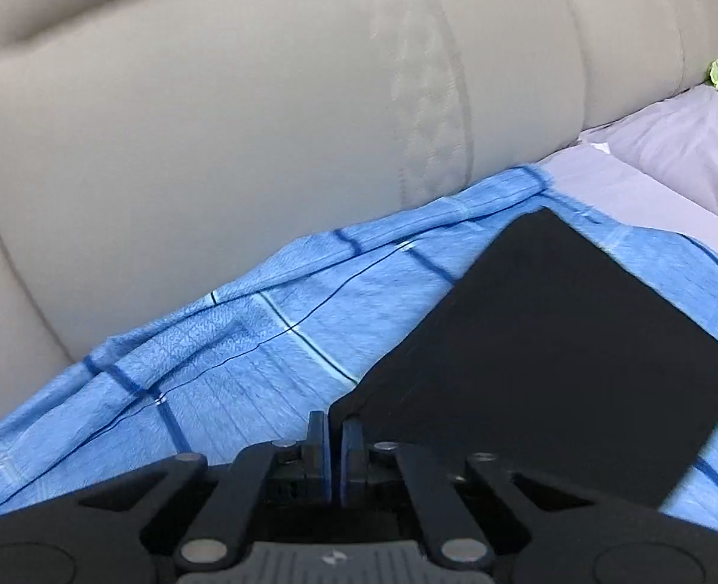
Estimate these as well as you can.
Distance from the small pale emblem at (331, 557) to pixel (624, 298) (cm)?
28.8 centimeters

Distance from pixel (99, 26) to pixel (199, 155) (cm)?
13.1 centimeters

Distance from pixel (479, 405) to pixel (292, 190) (cm)?
21.0 centimeters

Distance from pixel (71, 72) to pixel (420, 239) (cm)?
28.7 centimeters

